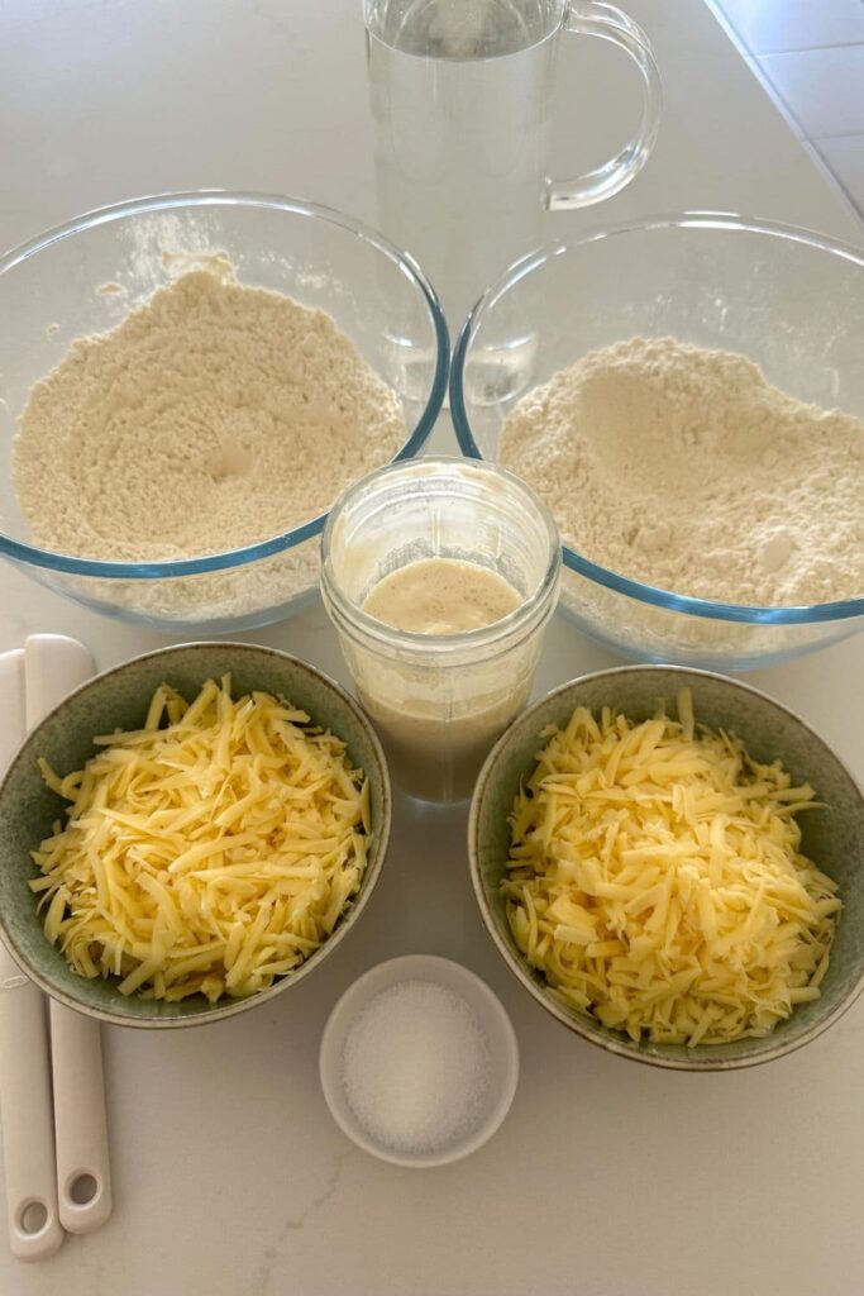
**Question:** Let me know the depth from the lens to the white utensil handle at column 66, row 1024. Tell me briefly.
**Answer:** Depth: 51.1 cm.

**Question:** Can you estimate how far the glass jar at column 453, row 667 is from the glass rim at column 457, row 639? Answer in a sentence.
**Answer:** The distance is about 1.5 cm.

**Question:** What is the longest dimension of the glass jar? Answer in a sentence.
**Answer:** I'd guess 12.3 cm.

